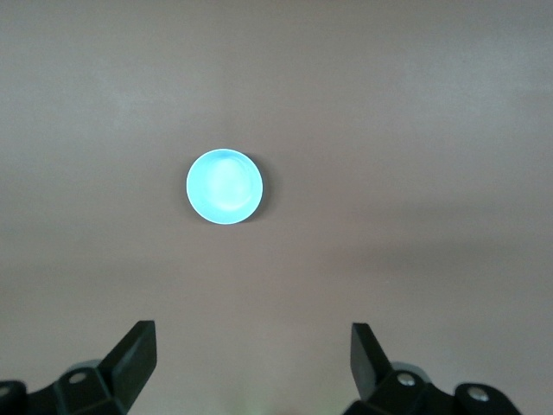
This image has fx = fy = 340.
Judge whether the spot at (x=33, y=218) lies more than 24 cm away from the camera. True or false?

True.

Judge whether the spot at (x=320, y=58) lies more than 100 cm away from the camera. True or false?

False.

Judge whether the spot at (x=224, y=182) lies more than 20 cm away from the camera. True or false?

True.

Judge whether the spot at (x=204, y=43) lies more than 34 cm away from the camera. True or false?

True.

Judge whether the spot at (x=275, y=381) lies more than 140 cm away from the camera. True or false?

False.

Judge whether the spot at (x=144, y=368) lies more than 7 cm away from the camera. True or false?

True.

